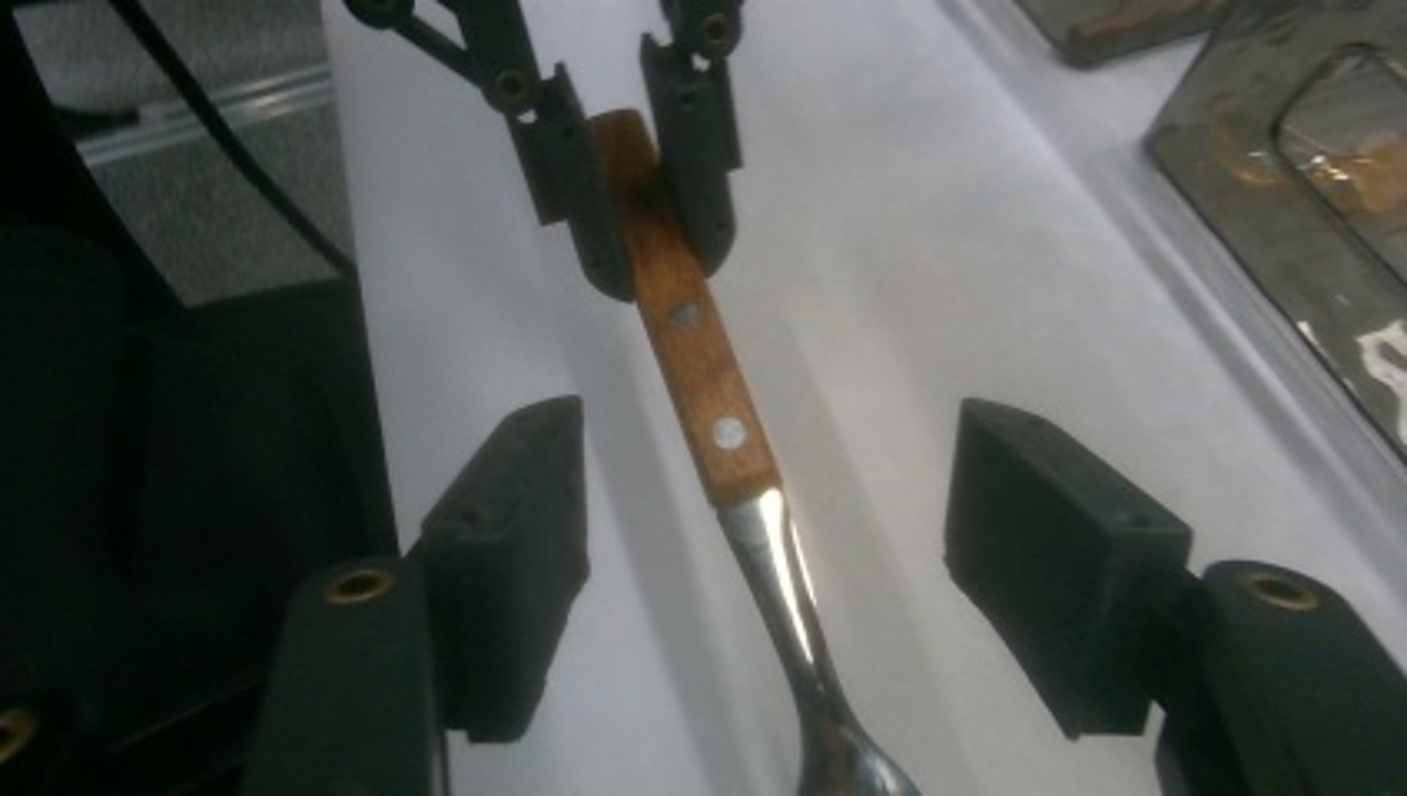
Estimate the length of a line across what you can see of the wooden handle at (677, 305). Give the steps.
Physical size ≈ 1.3 cm
Edges: (645, 318), (707, 295)
Apparent size = √((707 - 645)² + (318 - 295)²) = 66 px
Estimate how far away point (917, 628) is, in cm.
16.7
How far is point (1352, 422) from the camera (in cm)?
18.7
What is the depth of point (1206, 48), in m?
0.196
